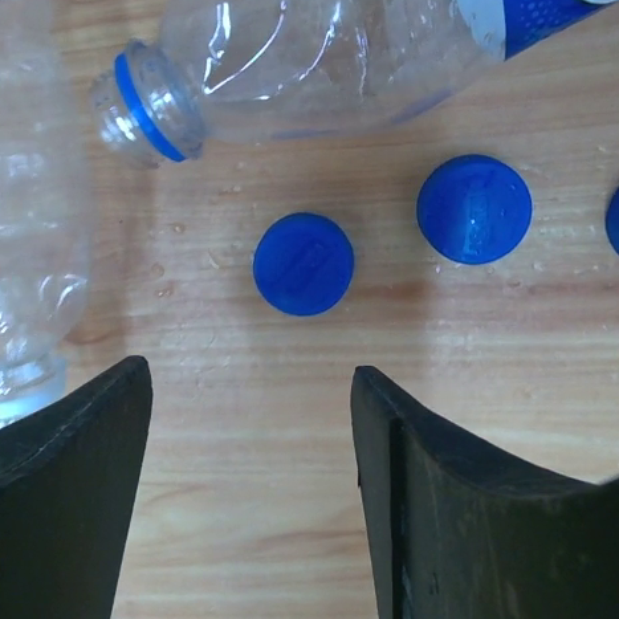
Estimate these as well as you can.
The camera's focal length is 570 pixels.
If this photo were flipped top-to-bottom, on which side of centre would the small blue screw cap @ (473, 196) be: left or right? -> right
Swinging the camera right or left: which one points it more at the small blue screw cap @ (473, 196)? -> right
